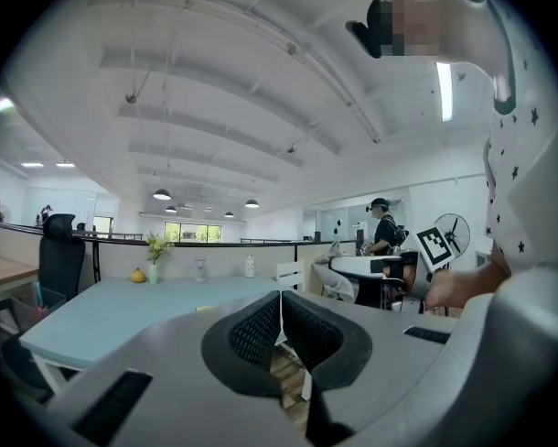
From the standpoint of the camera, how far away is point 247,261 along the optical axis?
3.514ft

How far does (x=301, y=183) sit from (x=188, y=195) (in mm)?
4807

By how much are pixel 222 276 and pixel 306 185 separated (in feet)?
14.164

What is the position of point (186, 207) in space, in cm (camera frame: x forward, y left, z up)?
(532.2, 403.7, 70.1)

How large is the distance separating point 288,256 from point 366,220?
14.053 ft

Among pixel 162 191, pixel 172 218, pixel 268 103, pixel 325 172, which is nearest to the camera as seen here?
pixel 268 103

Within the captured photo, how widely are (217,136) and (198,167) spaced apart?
1.828 metres

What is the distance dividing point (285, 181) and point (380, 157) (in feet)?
11.420

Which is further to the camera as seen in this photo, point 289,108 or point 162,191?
point 162,191

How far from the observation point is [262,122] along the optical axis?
9.385 ft

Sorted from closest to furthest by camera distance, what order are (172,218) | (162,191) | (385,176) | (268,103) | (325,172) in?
1. (268,103)
2. (385,176)
3. (162,191)
4. (325,172)
5. (172,218)

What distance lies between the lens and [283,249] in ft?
4.782

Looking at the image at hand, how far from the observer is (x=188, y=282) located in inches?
31.44

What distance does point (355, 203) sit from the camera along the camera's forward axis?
15.581 feet

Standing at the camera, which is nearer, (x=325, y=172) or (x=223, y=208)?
(x=325, y=172)

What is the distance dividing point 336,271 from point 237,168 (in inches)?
208.63

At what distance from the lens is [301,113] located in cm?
251.2

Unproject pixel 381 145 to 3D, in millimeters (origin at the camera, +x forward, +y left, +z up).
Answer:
(2720, -2580, 1966)

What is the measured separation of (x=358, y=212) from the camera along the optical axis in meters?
4.744

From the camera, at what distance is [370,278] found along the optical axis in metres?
0.164

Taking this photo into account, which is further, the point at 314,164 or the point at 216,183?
the point at 216,183

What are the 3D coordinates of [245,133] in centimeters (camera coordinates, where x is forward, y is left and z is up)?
(326.7, 89.2, 242.4)

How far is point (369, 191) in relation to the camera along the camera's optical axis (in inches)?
121.88
